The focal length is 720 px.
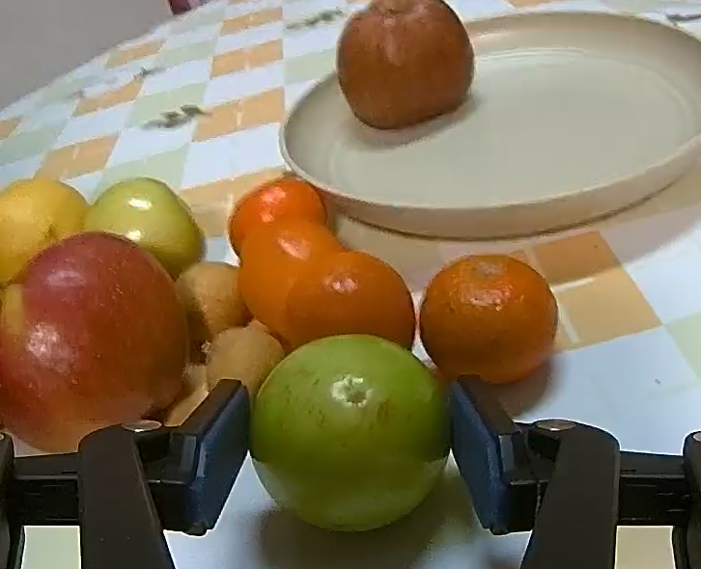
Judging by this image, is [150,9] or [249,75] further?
[150,9]

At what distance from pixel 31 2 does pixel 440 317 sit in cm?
130.6

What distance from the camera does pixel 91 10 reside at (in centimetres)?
121.4

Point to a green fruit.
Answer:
(350, 430)

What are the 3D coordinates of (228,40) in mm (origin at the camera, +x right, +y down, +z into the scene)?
(-99, -195, 552)

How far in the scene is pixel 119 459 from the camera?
9.2 centimetres

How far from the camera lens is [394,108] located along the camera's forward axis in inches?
12.55

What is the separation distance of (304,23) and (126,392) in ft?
1.418

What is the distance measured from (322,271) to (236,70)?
0.325 metres

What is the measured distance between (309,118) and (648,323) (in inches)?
7.47

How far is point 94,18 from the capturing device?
1.226 m

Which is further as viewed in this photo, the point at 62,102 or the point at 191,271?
the point at 62,102

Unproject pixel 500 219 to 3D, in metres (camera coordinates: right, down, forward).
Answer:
(0.048, -0.021, 0.228)

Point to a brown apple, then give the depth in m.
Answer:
(405, 59), 0.305 m

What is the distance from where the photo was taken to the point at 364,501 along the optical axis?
13.2cm

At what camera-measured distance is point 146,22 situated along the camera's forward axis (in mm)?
1229

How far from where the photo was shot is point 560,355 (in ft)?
0.656

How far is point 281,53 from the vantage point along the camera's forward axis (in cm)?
48.9

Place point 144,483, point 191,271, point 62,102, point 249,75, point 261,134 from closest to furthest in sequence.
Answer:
point 144,483 < point 191,271 < point 261,134 < point 249,75 < point 62,102

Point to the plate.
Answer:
(625, 168)
